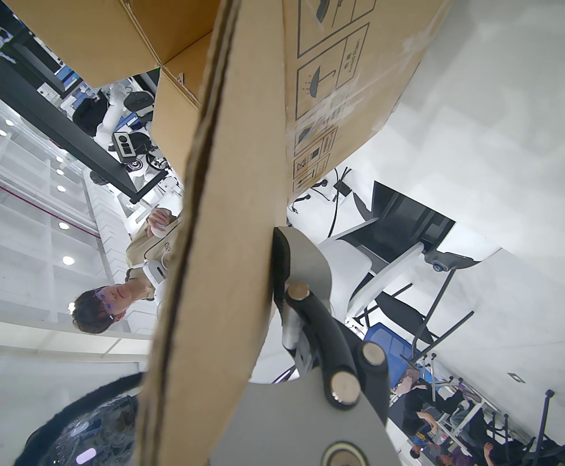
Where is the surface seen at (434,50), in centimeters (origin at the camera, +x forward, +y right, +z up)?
(17.0, 15.2, 17.0)

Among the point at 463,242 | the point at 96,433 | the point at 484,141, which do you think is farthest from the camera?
the point at 463,242

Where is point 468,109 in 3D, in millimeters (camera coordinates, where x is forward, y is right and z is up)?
(184, 194, 124)

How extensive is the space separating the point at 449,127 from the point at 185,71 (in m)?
0.36

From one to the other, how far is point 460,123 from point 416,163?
0.08m

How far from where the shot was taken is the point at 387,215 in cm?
84.0

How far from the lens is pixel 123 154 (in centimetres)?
49.6

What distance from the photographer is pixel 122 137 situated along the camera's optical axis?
1.636 feet

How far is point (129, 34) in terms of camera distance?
0.868 feet

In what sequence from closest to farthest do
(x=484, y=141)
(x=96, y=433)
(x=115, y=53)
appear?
(x=484, y=141), (x=115, y=53), (x=96, y=433)

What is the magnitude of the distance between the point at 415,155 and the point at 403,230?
621mm

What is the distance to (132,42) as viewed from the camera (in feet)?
0.90

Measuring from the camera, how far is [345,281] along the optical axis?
560 millimetres

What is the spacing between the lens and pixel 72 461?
1.110 ft

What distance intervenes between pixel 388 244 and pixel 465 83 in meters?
0.73

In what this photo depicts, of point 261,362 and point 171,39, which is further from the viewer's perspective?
point 261,362

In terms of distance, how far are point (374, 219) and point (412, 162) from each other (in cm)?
64.5

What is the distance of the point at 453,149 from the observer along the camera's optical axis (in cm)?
22.5

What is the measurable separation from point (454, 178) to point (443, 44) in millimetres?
154

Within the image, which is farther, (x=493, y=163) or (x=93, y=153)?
(x=93, y=153)

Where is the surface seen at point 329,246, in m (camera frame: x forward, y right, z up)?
(0.655, 0.183, -0.036)

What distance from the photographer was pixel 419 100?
0.714ft
